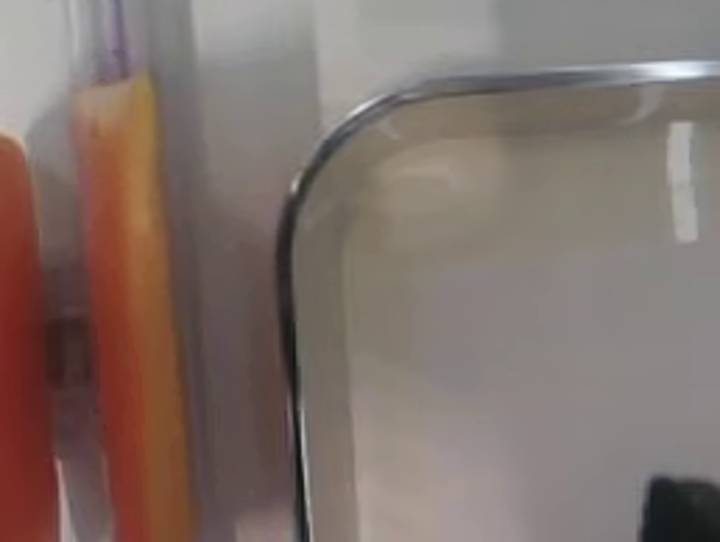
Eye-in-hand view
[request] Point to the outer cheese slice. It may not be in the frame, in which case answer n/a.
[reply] n/a
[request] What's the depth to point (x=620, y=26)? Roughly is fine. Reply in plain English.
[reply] From the viewpoint of this photo, point (x=620, y=26) is 24 cm away.
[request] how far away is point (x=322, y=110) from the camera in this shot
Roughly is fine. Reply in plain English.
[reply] In this image, the depth of point (x=322, y=110) is roughly 24 cm.
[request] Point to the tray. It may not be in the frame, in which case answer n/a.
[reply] (x=718, y=448)
